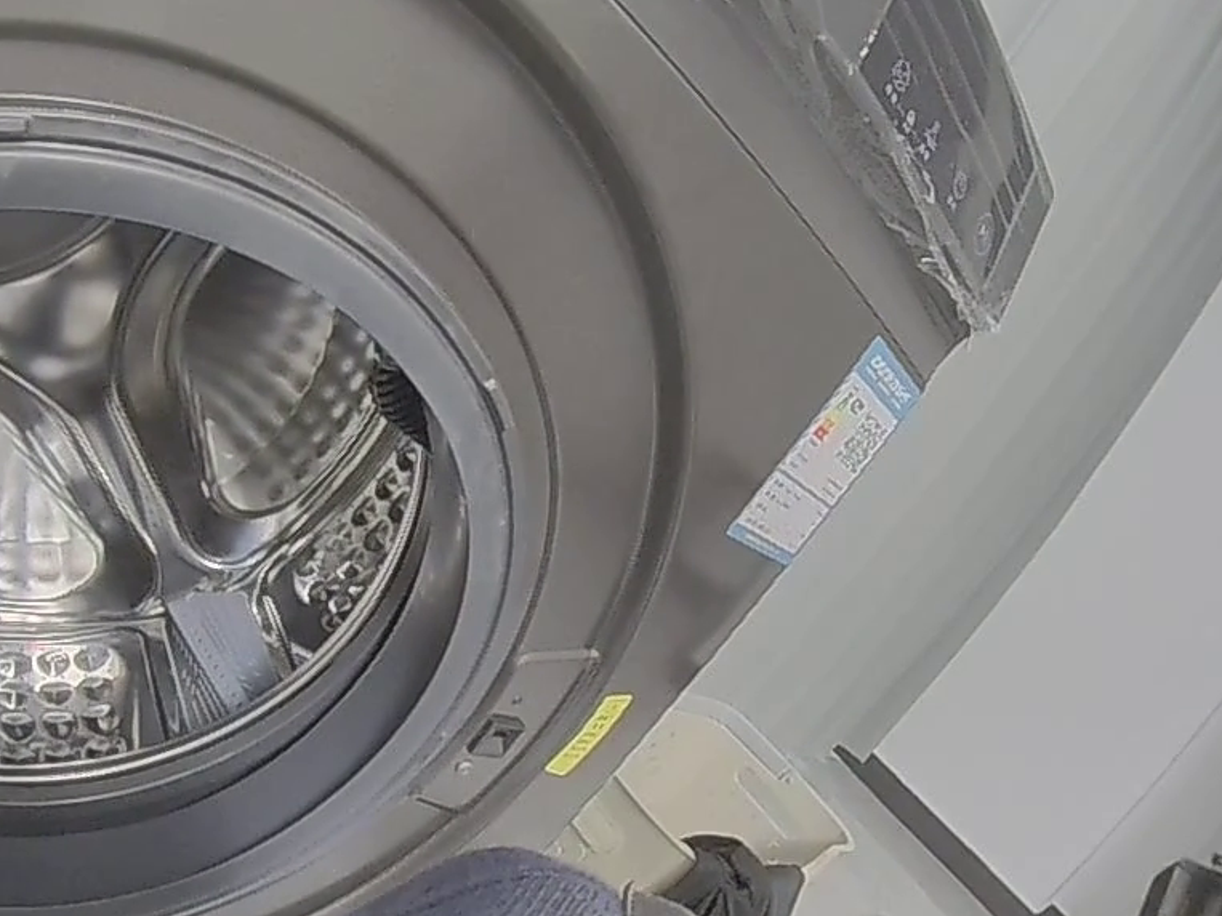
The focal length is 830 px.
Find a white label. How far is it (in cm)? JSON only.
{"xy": [851, 425], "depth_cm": 37.6}
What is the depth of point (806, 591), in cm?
162.0
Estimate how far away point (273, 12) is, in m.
0.175
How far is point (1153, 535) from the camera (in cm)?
206.9
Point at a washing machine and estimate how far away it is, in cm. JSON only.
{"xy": [189, 117], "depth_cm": 17.7}
